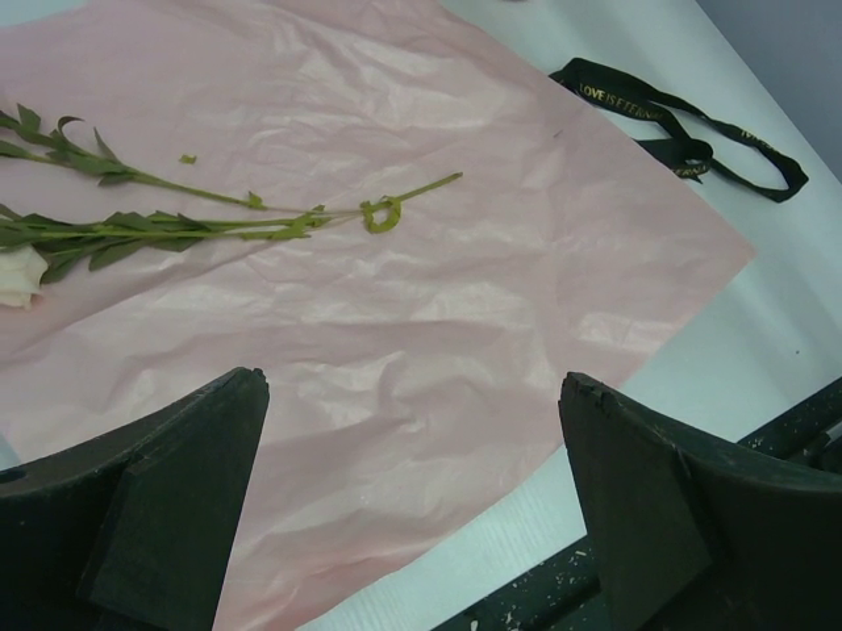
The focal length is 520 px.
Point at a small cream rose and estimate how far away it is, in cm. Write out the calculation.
Pixel: (21, 266)
Edge pixels: (24, 247), (24, 308)
Size in the image = 308 − 247 = 61 px
True size ≈ 3.8 cm
Distance from the camera = focal length × true size ÷ size in the image = 520 × 3.8 ÷ 61 = 32.4 cm
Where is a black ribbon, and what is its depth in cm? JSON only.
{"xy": [609, 88], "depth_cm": 58.0}
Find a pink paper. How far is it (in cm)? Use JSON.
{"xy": [413, 347], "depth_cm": 39.0}
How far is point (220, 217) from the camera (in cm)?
39.1
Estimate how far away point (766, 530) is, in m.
0.062
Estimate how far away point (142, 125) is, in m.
0.405
